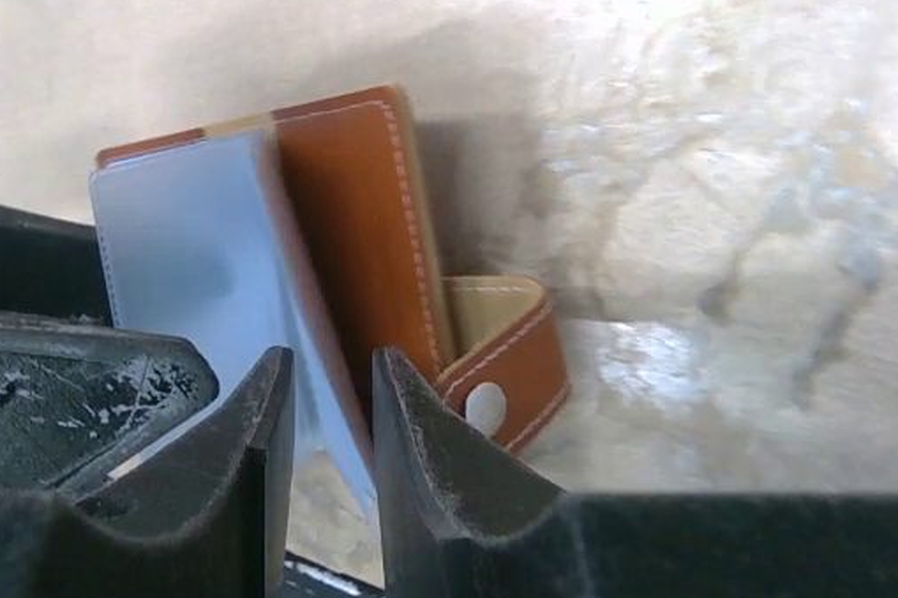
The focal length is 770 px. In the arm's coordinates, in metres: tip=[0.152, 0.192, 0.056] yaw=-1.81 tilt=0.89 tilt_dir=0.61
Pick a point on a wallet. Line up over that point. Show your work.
Wallet: at (468, 325)
Spot straight below the gripper: (341, 358)
Offset right in the image ≈ 0.010 m
Offset up in the image ≈ 0.000 m
Image right, in the arm's axes = (cos(yaw), sin(yaw)) = (cos(-1.81), sin(-1.81)) = (-0.237, -0.972)
Image up, in the arm's axes = (-sin(yaw), cos(yaw)) = (0.972, -0.237)
Move = offset right × image right + offset up × image up = 0.010 × (-0.237, -0.972) + 0.000 × (0.972, -0.237) = (-0.002, -0.010) m
New position = tip + move = (0.152, 0.192) + (-0.002, -0.010) = (0.150, 0.182) m
Length of the move = √((-0.002)² + (-0.010)²) = 0.010 m
Already lined up (within 0.02 m)? 0.010 < 0.02, so yes
